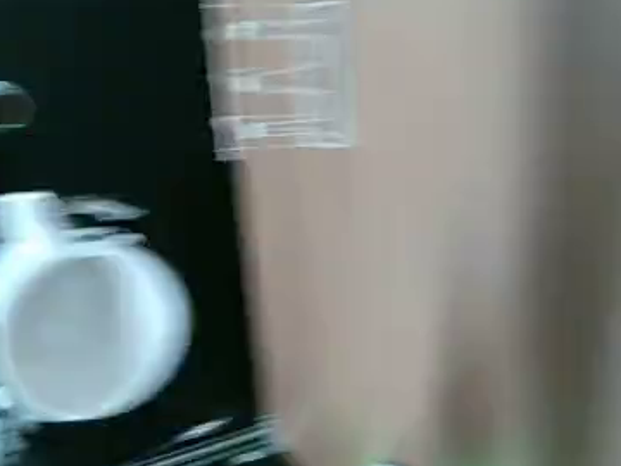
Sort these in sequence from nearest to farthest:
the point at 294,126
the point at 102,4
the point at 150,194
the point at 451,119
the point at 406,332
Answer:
the point at 451,119 < the point at 406,332 < the point at 294,126 < the point at 102,4 < the point at 150,194

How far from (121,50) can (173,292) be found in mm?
1173

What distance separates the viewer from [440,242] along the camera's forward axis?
35.93 inches

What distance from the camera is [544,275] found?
0.732 m

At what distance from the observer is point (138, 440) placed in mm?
1602

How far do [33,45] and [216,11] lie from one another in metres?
0.374

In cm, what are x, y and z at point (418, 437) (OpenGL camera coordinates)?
(17.4, -33.1, -105.4)

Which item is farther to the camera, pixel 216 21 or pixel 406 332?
pixel 216 21

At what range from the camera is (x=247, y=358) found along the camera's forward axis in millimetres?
1667

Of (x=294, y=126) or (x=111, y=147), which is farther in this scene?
(x=111, y=147)

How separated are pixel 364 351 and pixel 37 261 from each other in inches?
34.73

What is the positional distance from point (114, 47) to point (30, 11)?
0.524 ft

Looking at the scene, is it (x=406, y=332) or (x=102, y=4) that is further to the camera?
(x=102, y=4)

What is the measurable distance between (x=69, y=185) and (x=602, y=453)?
1139 mm

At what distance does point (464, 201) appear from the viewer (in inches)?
33.40

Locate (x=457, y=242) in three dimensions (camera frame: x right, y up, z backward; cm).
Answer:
(19.7, -1.3, -87.4)

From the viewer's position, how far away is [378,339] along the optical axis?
3.696ft

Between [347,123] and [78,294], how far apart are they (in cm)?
80.2

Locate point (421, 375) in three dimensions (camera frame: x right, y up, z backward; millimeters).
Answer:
(173, -221, -1018)

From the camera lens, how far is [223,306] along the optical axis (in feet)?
5.288

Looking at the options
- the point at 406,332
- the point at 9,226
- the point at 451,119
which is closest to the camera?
the point at 9,226

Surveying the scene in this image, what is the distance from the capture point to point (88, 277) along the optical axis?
0.357 meters

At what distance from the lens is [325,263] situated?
1.281 meters
